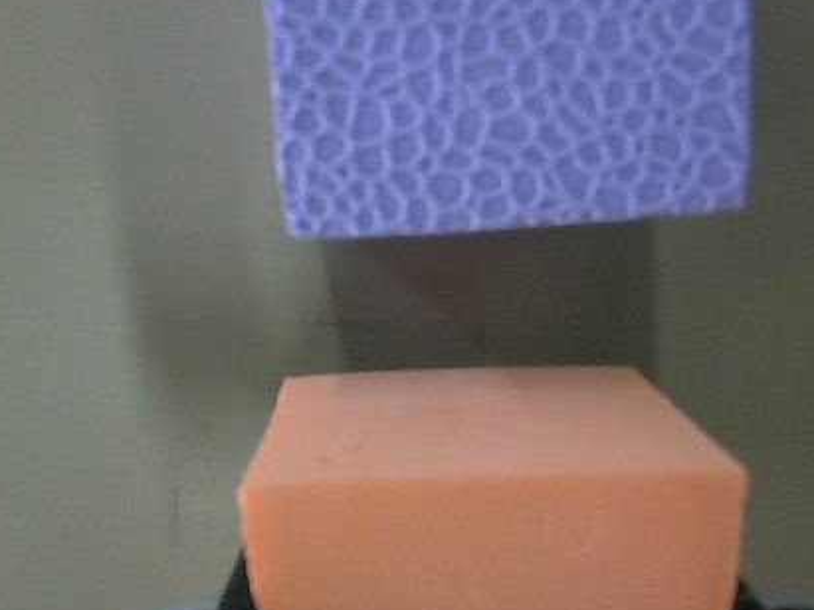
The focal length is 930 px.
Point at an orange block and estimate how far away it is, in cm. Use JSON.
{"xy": [492, 563], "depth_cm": 11.8}
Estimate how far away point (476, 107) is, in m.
0.112
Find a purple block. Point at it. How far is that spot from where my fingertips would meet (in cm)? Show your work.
Where the fingertips would meet: pixel (473, 544), depth ~ 15.9 cm
Purple block: pixel (508, 36), depth ~ 11.1 cm
Forward = object depth - fingertip depth = 11.1 - 15.9 = -4.8 cm
Right of the fingertips ~ 0.1 cm
Down from the fingertips ~ -7.3 cm
Distance = sqrt(forward**2 + right**2 + down**2) = sqrt((-4.8)**2 + 0.1**2 + (-7.3)**2) = 8.7 cm
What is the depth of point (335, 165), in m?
0.113
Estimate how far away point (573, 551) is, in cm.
11.8
